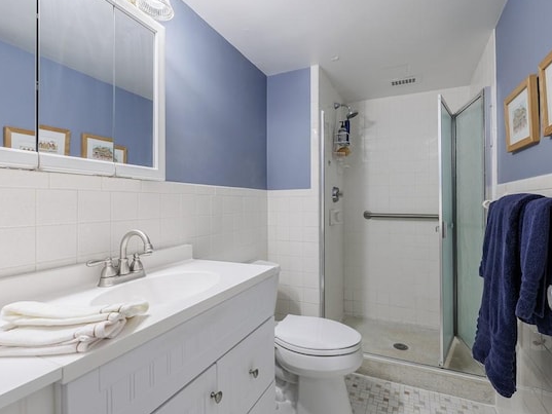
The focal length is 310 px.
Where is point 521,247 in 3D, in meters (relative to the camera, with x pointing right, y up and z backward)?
(0.74, -0.12, -0.89)

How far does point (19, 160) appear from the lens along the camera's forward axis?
0.89 meters

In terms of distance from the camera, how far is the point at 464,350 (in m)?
2.00

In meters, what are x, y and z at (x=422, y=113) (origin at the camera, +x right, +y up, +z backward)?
(1.26, 0.80, -2.55)

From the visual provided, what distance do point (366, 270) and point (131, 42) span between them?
242 centimetres

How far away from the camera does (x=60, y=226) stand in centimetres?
99

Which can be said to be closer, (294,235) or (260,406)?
(260,406)

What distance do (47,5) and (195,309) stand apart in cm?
104

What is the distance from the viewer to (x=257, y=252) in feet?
6.98

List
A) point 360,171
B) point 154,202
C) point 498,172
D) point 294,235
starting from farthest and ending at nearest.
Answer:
point 360,171
point 294,235
point 498,172
point 154,202

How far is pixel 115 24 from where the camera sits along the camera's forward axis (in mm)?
1186

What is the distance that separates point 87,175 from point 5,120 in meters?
0.25

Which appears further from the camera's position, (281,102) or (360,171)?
(360,171)

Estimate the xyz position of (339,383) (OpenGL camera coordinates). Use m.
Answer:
(0.32, -0.88, -1.51)

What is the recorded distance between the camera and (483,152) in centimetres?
171

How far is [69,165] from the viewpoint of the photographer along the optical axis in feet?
3.31

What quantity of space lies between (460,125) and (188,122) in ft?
5.69

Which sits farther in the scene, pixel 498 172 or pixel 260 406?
pixel 498 172

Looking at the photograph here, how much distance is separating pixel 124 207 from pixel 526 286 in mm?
1343

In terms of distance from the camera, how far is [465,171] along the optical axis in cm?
192

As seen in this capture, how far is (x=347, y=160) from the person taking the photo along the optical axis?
2810 mm

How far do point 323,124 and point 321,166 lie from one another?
0.91ft

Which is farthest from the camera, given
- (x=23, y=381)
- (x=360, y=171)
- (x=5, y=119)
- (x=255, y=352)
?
(x=360, y=171)
